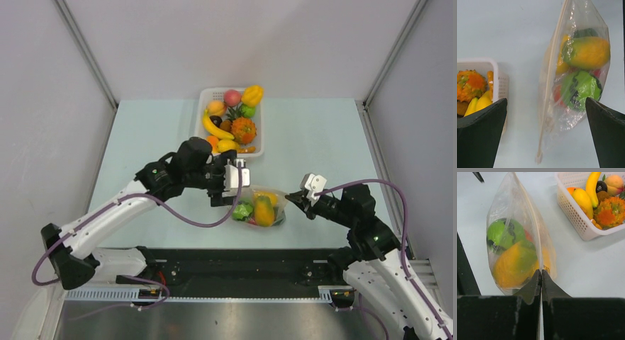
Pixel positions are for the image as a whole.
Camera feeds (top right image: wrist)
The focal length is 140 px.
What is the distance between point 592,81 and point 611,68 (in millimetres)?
140

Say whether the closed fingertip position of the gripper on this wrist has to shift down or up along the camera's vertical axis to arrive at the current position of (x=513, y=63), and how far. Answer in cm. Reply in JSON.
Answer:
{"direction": "up", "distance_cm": 8.7}

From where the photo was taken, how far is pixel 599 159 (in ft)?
0.36

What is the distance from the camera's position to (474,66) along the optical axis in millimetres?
426

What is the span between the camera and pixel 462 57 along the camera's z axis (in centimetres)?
55.7

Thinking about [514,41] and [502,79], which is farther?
[514,41]

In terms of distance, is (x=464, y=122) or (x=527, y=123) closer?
(x=464, y=122)

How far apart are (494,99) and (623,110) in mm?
327

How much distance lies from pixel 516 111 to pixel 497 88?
121 millimetres

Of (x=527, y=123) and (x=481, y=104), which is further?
(x=527, y=123)

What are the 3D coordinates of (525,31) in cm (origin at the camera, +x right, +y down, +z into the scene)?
(-5.1, -17.2, 45.3)

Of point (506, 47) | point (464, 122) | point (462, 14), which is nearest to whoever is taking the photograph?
point (464, 122)

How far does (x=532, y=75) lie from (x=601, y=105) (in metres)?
0.33

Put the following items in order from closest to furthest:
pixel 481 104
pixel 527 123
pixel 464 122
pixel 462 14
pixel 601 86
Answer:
pixel 464 122, pixel 601 86, pixel 481 104, pixel 527 123, pixel 462 14

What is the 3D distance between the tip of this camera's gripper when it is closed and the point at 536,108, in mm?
276

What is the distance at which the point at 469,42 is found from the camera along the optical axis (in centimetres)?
54.6

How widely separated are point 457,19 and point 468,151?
665 mm

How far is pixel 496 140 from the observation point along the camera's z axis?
12.1 centimetres

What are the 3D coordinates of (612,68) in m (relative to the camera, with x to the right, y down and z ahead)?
(0.187, -0.042, 0.346)

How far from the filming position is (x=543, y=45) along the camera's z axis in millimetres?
426

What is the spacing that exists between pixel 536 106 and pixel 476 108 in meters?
0.17

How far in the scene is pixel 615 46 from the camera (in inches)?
13.66

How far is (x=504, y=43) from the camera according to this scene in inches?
18.97

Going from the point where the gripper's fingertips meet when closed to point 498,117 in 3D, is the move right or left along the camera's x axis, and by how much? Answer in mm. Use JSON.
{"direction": "left", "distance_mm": 44}

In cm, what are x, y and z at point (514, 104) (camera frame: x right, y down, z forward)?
(-8.5, 6.8, 44.9)

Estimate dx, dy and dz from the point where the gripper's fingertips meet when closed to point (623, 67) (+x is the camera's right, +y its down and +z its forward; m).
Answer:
(0.206, -0.061, 0.187)

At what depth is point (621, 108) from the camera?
333 mm
